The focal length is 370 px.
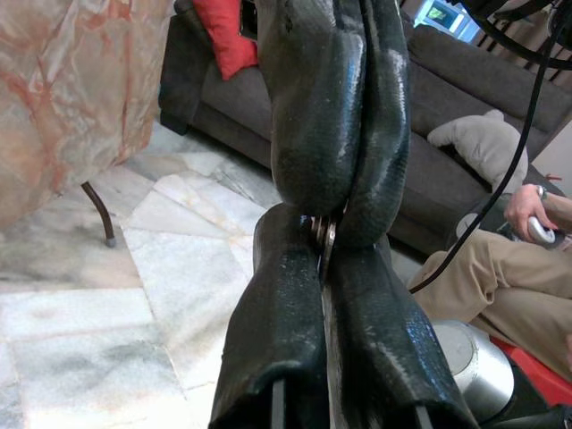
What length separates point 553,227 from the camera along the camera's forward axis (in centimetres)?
81.2

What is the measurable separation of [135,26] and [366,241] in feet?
2.808

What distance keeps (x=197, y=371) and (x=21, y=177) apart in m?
0.528

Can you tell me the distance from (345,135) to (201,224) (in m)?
1.155

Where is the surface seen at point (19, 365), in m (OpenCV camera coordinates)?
(-0.524, 0.278, 0.696)

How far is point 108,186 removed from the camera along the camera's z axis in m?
1.106

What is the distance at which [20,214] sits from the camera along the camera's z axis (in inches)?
25.65

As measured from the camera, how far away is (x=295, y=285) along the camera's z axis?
0.062m

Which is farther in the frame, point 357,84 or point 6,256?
point 6,256

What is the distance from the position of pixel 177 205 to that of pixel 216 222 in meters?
0.142

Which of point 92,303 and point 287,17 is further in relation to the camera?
point 92,303

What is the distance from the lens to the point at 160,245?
103.5 cm

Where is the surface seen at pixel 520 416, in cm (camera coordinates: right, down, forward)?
(17.2, 14.5, 26.9)

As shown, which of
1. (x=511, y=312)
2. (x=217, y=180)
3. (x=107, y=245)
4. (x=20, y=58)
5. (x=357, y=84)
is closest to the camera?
(x=357, y=84)

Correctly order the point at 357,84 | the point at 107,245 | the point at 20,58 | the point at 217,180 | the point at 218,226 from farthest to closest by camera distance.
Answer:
the point at 217,180 → the point at 218,226 → the point at 107,245 → the point at 20,58 → the point at 357,84

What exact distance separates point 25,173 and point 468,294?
0.885 meters

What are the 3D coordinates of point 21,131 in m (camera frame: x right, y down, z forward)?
(-0.435, -0.147, 0.575)

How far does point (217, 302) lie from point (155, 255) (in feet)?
0.726

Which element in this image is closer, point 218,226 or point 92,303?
point 92,303

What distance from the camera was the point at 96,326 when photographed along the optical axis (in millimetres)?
798

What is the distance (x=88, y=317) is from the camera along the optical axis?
0.803m

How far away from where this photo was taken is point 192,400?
0.765 metres

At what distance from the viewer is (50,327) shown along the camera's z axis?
76.4 cm
